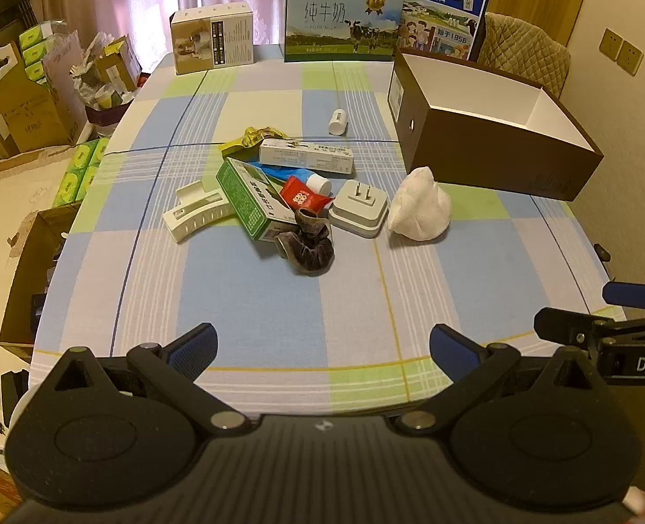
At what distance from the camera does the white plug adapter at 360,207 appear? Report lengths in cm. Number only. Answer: 37.5
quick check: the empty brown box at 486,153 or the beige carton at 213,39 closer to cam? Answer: empty brown box
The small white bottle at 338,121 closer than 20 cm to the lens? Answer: nope
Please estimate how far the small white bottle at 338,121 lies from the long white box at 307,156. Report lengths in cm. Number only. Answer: 11.3
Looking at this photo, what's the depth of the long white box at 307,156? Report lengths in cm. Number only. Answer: 41.7
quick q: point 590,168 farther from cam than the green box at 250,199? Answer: yep
